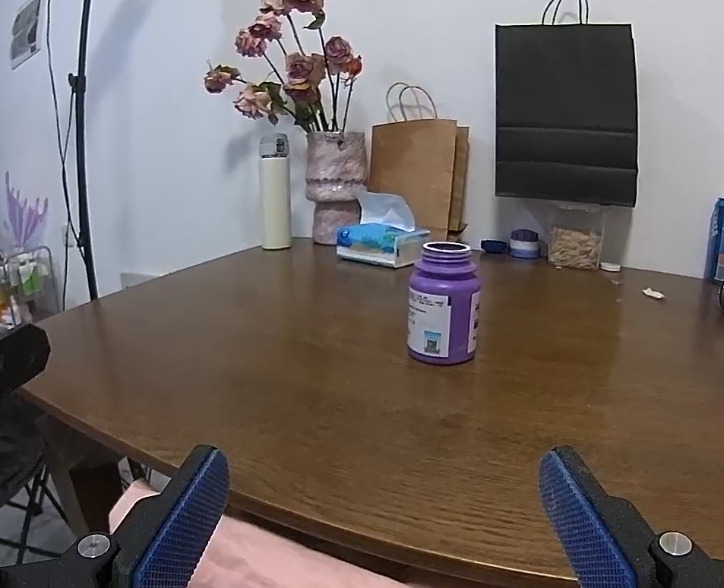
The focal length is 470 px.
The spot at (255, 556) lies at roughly 23 cm from the camera.
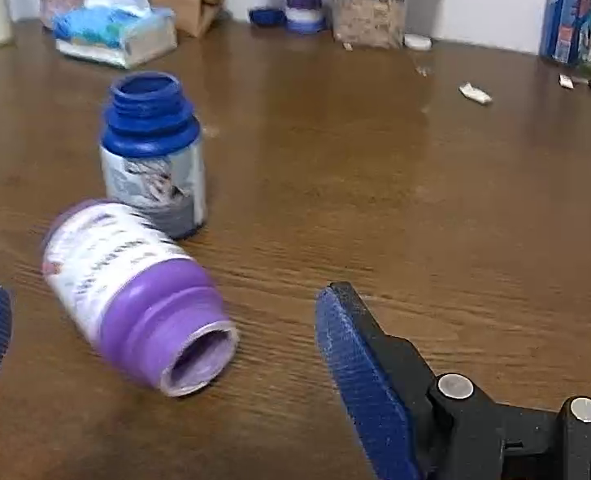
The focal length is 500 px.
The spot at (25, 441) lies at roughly 20 cm from the camera.
